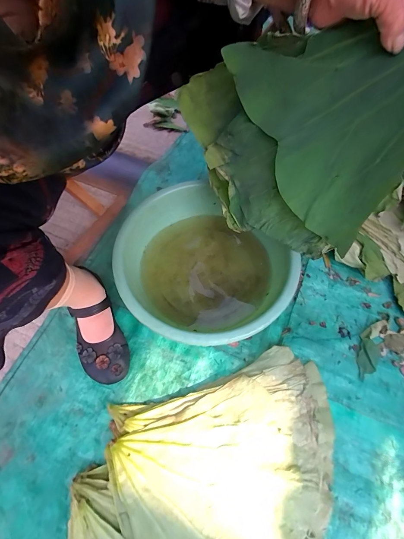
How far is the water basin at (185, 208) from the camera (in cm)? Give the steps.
Opposite edges: (128, 215), (269, 325)
Real size ~ 35.9 cm
Apparent size = sqrt((269 - 128)**2 + (325 - 215)**2) = 179 px
Focal length ~ 260 px
Distance from the camera = focal length * real size / apparent size = 260 * 35.9 / 179 = 52.1 cm
